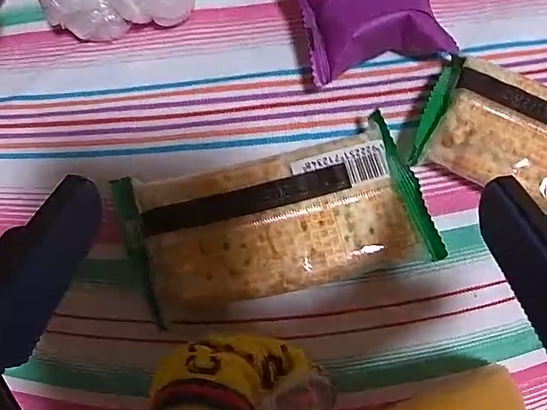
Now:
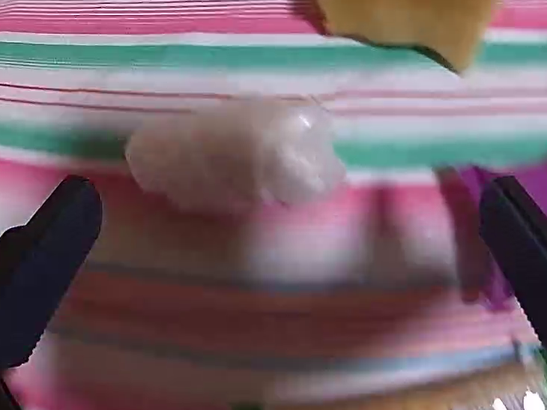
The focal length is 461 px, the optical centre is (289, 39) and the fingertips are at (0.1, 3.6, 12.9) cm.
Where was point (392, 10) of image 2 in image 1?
out of view
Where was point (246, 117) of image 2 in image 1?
out of view
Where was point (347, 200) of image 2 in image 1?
[201, 21]
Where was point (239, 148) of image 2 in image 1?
out of view
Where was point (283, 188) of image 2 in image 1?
[146, 1]
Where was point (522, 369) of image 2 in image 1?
[360, 135]
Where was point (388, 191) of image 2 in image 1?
[234, 11]
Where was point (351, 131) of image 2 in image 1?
out of view
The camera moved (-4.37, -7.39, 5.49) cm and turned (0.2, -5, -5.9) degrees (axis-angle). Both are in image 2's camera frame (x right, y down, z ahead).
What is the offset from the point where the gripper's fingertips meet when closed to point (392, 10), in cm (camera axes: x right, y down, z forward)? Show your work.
In image 1: out of view, so can't triangulate
Estimated depth: about 18.1 cm
Right of the camera = (x - centre x) * depth / focal length = (392 - 289) * 18.1 / 461 = 4.0 cm
Down from the camera = (y - centre y) * depth / focal length = (10 - 39) * 18.1 / 461 = -1.1 cm
From the fingertips = (right, down, depth) - fingertips = (4.0, -1.1, 18.1) - (0.1, 3.6, 12.9) = (3.9, -4.7, 5.2) cm
Between the fingers? no
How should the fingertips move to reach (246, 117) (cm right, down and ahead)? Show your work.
In image 1: out of view, so can't triangulate
Estimated depth: about 15.4 cm
Right of the camera = (x - centre x) * depth / focal length = (246 - 289) * 15.4 / 461 = -1.4 cm
Down from the camera = (y - centre y) * depth / focal length = (117 - 39) * 15.4 / 461 = 2.6 cm
From the fingertips = (right, down, depth) - fingertips = (-1.4, 2.6, 15.4) - (0.1, 3.6, 12.9) = (-1.5, -1.0, 2.5) cm
Between the fingers? no
